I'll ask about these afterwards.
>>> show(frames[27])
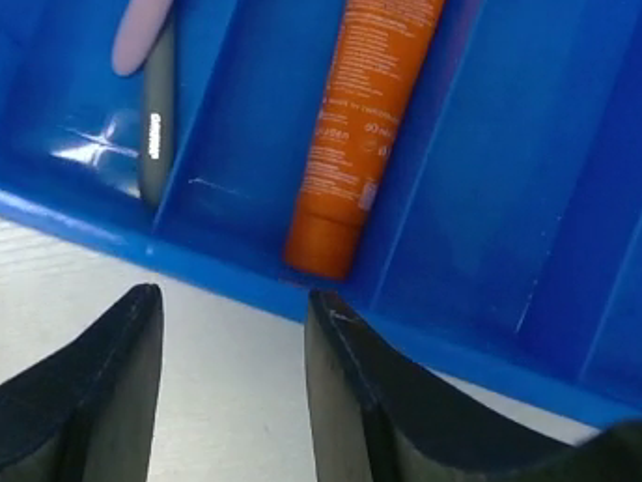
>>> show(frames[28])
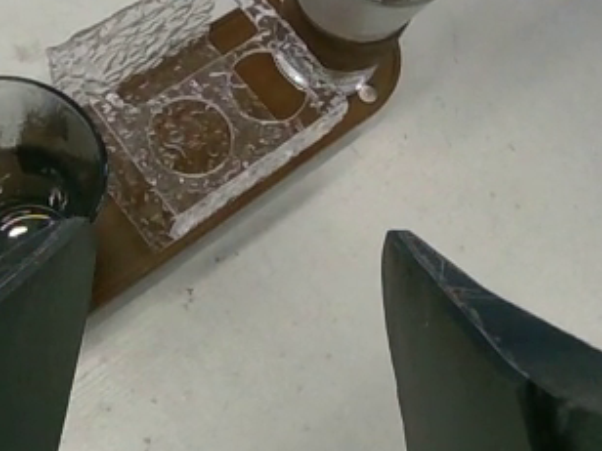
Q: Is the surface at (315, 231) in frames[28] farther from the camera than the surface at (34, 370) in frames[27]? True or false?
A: True
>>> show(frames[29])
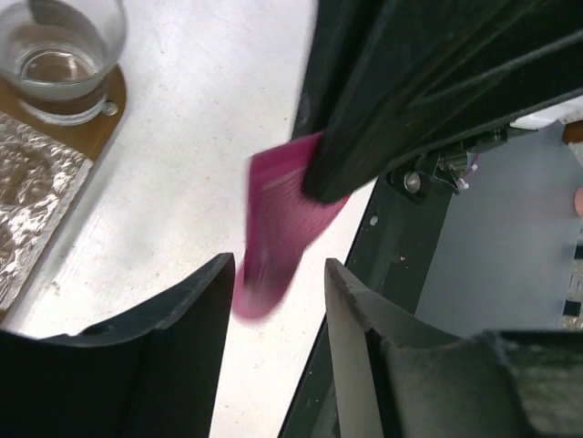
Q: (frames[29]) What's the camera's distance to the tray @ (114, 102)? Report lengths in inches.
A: ~11.9 in
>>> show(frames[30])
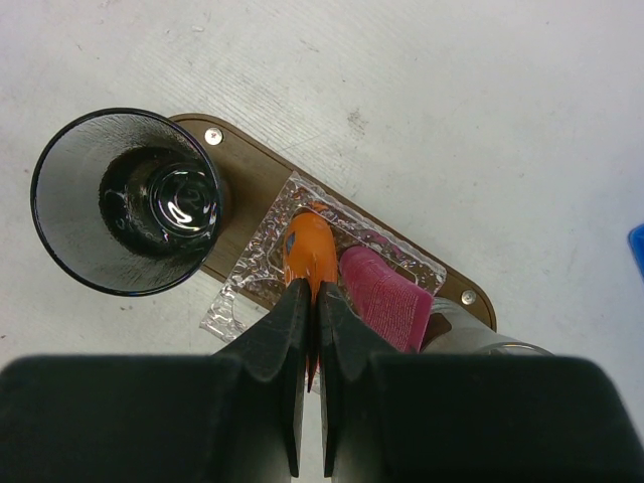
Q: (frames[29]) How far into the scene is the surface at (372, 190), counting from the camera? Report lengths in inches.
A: ~18.3 in
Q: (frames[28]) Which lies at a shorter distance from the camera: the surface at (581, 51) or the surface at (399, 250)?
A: The surface at (399, 250)
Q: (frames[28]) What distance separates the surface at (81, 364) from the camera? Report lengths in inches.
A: ~15.5 in
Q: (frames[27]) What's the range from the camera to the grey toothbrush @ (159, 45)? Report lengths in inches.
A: ~11.6 in
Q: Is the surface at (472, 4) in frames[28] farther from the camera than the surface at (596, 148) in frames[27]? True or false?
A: True
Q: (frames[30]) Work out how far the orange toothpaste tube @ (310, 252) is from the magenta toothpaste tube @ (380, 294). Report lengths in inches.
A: ~1.3 in
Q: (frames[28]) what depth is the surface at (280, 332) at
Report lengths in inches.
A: ~16.7 in
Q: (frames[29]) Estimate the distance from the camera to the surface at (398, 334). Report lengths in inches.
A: ~2.8 in
